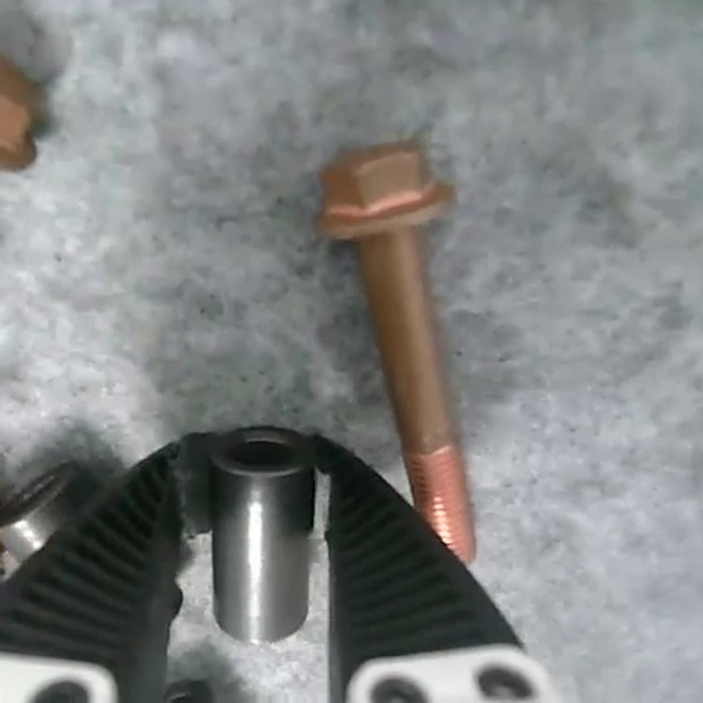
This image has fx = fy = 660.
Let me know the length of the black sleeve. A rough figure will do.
35 millimetres
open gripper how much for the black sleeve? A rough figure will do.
16 millimetres
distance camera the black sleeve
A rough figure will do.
105 millimetres
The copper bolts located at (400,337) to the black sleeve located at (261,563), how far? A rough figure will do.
42 millimetres
